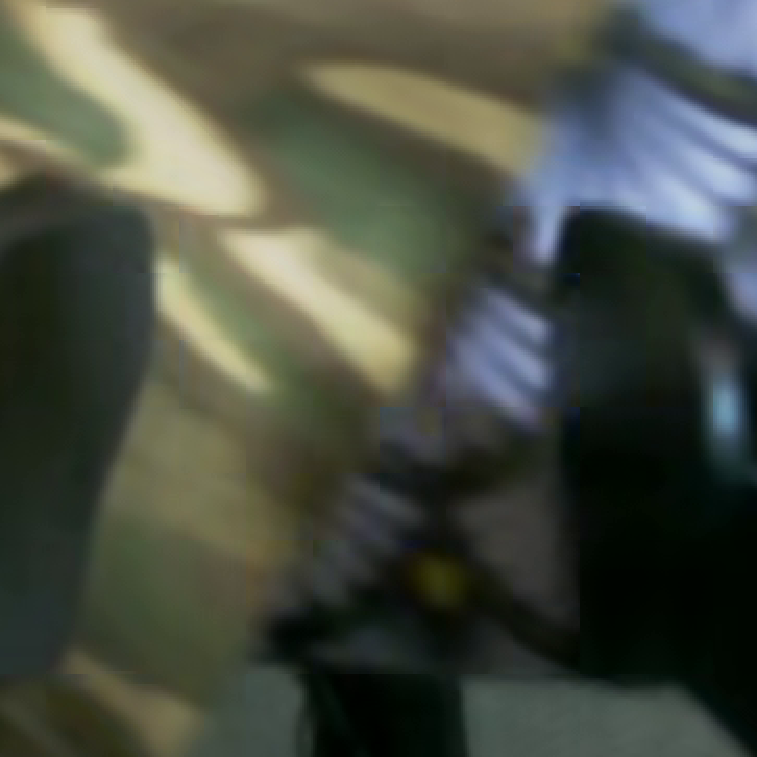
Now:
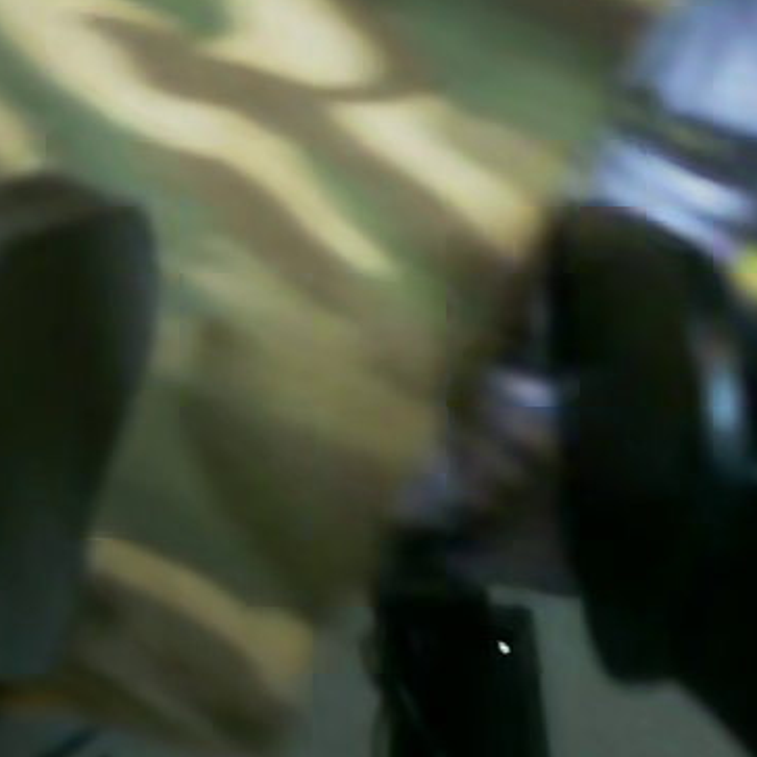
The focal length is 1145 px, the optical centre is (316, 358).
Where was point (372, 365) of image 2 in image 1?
[246, 474]
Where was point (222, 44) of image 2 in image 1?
[118, 171]
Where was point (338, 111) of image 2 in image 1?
[225, 238]
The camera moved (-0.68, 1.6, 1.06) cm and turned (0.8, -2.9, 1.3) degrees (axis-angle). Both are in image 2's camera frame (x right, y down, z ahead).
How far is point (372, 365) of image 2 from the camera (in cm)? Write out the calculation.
In image 1: (246, 474)
Lens distortion: small
Corrected for the turn = (246, 474) rotated by (-0.8, 2.9, -1.3) degrees = (307, 491)
Shift in y = 491 − 365 = 126 px
Pixels from centre = 491 − 358 = 133 px
Depth = (focal length × move down − pixels from centre × move ahead) ÷ shift = (1145 × 1.6 − 133 × 1.06) ÷ 126 = (1832 − 140.98) ÷ 126 = 1691.02 ÷ 126 = 13.4 cm
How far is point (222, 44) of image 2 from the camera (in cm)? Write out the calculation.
In image 1: (118, 171)
Lens distortion: small
Corrected for the turn = (118, 171) rotated by (-0.8, 2.9, -1.3) degrees = (174, 193)
Shift in y = 193 − 44 = 149 px
Pixels from centre = 193 − 358 = -165 px
Depth = (focal length × move down − pixels from centre × move ahead) ÷ shift = (1145 × 1.6 − (-165) × 1.06) ÷ 149 = (1832 − (-174.9)) ÷ 149 = 2006.9 ÷ 149 = 13.5 cm
